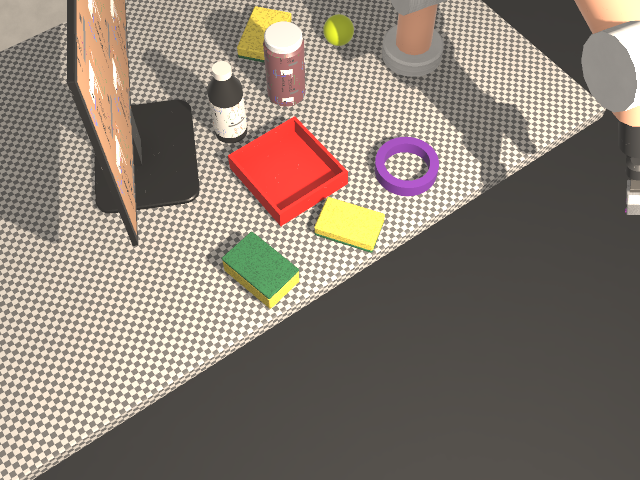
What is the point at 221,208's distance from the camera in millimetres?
1305

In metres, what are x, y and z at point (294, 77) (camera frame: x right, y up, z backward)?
(-0.043, 0.275, -1.351)

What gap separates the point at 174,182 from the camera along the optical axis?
1.320 m

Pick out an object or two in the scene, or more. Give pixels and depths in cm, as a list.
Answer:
- sponge [261, 269]: 120.2 cm
- jar [284, 63]: 131.6 cm

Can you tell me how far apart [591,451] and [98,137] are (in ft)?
5.117

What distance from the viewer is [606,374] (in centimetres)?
208.9

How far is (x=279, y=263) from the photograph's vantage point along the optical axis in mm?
1207

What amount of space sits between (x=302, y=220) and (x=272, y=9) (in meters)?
0.458

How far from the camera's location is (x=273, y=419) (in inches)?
79.91

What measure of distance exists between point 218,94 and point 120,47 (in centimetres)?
16.7

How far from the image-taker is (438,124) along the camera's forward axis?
1394 millimetres

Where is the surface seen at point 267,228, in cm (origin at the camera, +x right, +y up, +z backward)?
(-8.5, 1.9, -128.5)

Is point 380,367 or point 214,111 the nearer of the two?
point 214,111

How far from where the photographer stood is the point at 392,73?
1.455 m

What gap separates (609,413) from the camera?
6.677ft

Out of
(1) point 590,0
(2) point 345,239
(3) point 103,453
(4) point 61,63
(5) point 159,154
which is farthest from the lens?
(3) point 103,453

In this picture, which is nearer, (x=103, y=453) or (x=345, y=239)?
(x=345, y=239)

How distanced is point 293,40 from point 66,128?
0.430 meters
